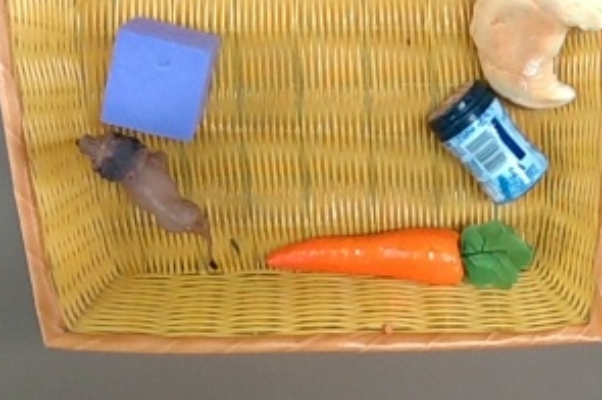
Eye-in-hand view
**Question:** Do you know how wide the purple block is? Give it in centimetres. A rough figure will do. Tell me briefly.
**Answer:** Around 6 centimeters across.

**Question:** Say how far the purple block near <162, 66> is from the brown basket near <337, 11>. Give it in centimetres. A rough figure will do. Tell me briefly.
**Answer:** Roughly 13 centimeters in a straight line.

